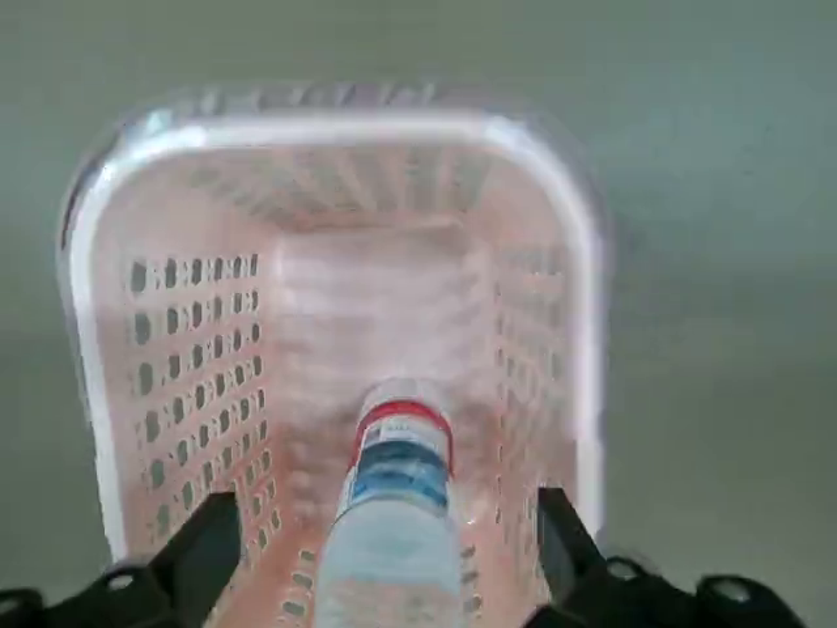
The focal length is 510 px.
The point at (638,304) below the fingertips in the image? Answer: no
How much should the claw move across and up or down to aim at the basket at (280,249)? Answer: left: 83 mm, then up: 77 mm
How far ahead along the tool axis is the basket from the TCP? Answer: 183 mm
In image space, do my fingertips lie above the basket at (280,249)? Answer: no
